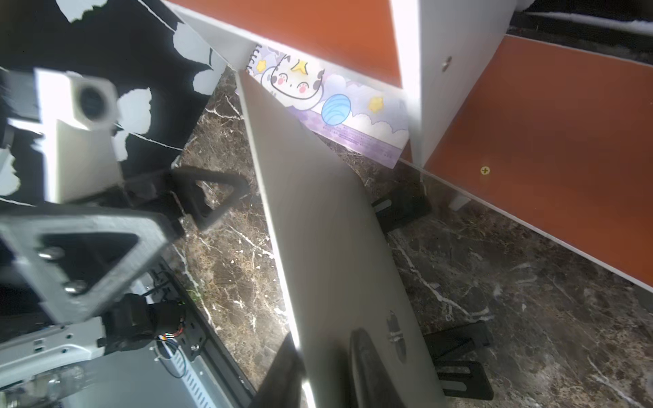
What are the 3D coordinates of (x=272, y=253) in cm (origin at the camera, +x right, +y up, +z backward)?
(-10.1, -8.1, -45.3)

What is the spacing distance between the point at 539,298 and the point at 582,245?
135 mm

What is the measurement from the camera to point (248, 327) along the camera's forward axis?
1.473 ft

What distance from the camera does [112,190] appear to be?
0.607ft

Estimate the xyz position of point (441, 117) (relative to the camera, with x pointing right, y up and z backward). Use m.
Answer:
(0.101, 0.074, -0.195)

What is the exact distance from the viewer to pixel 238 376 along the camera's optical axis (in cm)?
44.0

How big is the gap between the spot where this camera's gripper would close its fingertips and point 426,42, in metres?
0.127

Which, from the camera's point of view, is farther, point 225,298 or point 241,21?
point 225,298

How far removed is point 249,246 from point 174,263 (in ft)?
0.764

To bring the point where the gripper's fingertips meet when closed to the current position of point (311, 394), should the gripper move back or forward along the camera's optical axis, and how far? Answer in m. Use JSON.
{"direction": "back", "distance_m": 0.024}

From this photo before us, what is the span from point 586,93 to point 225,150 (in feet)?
1.901

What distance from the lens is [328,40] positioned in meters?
0.163

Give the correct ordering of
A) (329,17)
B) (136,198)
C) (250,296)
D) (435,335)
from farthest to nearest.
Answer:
1. (250,296)
2. (435,335)
3. (136,198)
4. (329,17)

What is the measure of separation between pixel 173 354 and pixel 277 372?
0.595 m

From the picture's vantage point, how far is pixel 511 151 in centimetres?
21.5

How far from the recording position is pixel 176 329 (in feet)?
1.603

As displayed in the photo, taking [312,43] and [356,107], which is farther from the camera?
[356,107]

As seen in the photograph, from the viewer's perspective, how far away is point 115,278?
5.17 inches

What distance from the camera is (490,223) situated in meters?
0.315

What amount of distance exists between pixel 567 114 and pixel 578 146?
0.029 m

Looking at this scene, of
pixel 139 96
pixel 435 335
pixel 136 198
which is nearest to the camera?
pixel 136 198

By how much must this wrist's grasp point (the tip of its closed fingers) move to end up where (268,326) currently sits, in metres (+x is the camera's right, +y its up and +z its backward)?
(-0.104, -0.155, -0.337)

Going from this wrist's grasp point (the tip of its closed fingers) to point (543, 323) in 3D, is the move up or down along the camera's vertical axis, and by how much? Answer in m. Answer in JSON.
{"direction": "down", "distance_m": 0.079}

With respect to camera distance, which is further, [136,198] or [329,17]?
[136,198]

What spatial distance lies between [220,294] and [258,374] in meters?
0.167

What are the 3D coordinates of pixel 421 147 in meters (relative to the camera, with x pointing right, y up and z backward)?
(0.084, 0.050, -0.197)

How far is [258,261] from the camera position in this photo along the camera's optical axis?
1.515ft
